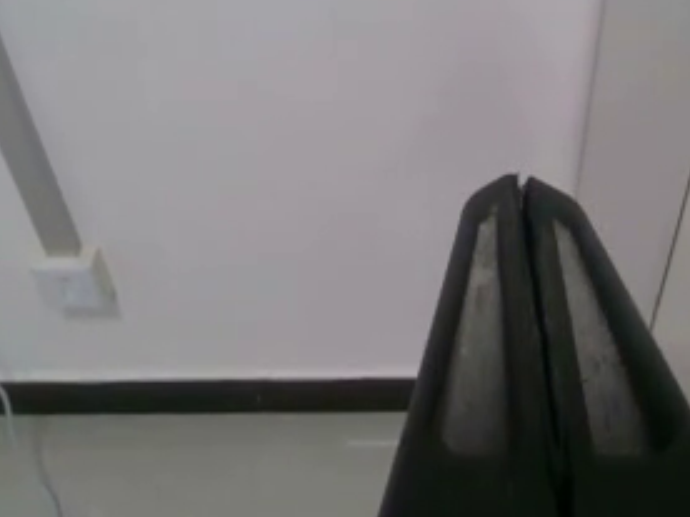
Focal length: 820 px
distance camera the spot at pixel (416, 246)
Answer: roughly 80.5cm
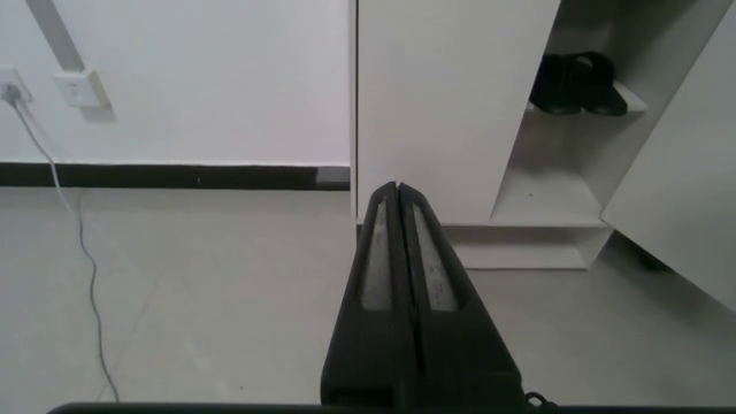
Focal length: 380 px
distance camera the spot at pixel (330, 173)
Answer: roughly 81.5cm
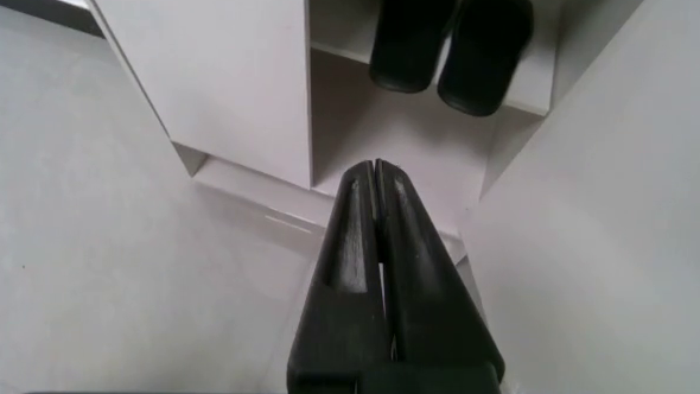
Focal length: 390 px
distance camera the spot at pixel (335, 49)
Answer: roughly 44.9cm
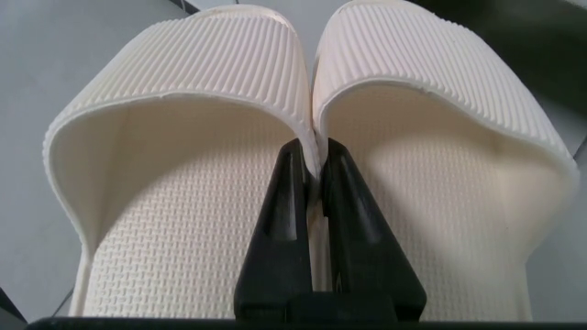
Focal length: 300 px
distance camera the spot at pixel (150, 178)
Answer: roughly 19.3cm
